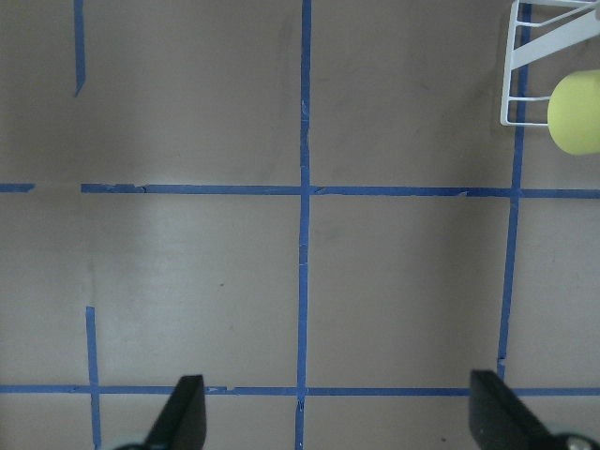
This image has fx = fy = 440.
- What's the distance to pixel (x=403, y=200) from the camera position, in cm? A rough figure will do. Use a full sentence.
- The depth of pixel (x=403, y=200) is 49 centimetres.
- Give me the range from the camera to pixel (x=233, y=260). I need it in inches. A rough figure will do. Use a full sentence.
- Relative to the camera, pixel (x=233, y=260) sits at a depth of 20 inches.
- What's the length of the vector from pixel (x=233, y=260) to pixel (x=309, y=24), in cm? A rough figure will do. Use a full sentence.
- The straight-line distance between pixel (x=233, y=260) and pixel (x=309, y=24) is 27 centimetres.
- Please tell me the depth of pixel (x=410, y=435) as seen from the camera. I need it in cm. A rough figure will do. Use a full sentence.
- Pixel (x=410, y=435) lies at roughly 53 centimetres from the camera.
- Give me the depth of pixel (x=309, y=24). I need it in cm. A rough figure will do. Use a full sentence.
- From the viewpoint of this photo, pixel (x=309, y=24) is 47 centimetres away.
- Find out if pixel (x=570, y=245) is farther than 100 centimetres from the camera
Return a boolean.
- False
